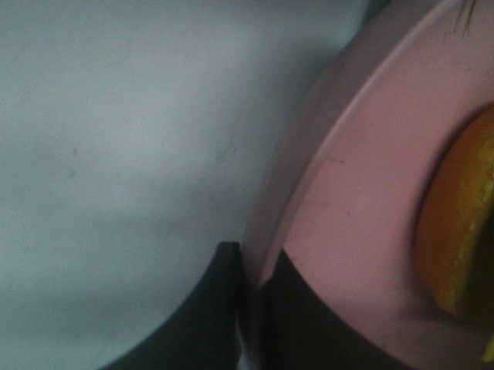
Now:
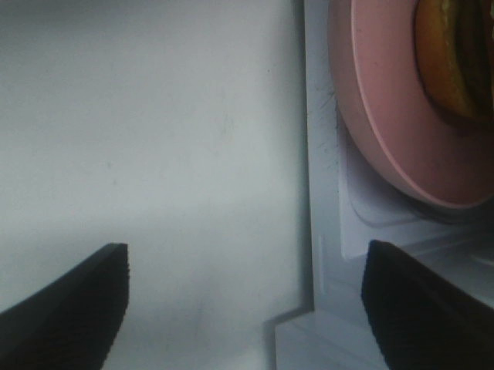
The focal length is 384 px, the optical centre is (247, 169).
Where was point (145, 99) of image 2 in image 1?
[144, 87]
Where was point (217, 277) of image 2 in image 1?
[146, 303]
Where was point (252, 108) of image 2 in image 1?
[257, 136]
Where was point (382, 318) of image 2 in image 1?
on the gripper
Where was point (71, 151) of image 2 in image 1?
[31, 117]
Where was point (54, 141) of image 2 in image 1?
[15, 99]
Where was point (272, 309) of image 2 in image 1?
hidden
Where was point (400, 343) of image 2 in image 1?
on the gripper
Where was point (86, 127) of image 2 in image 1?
[61, 96]
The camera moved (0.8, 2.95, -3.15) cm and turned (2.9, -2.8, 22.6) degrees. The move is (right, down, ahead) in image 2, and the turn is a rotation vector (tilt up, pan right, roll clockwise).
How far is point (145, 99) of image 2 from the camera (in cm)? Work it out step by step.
Same point in image 1: (144, 87)
Lens distortion: small
With the camera's turn undone = (144, 87) rotated by (-2.9, 2.8, -22.6) degrees = (145, 149)
Disparity in y = 149 - 99 = 50 px
Pixels from centre = 149 - 169 = -20 px
Depth = (focal length · move down - pixels from centre · move ahead) / disparity = (384 · 2.95 - (-20) · (-3.15)) / 50 = (1132.8 - 63) / 50 = 1069.8 / 50 = 21.4 cm
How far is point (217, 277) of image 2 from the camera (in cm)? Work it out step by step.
Same point in image 1: (146, 303)
Lens distortion: small
With the camera's turn undone = (146, 303) rotated by (-2.9, 2.8, -22.6) degrees = (227, 349)
Disparity in y = 349 - 277 = 72 px
Pixels from centre = 349 - 169 = 180 px
Depth = (focal length · move down - pixels from centre · move ahead) / disparity = (384 · 2.95 - 180 · (-3.15)) / 72 = (1132.8 - (-567)) / 72 = 1699.8 / 72 = 23.6 cm
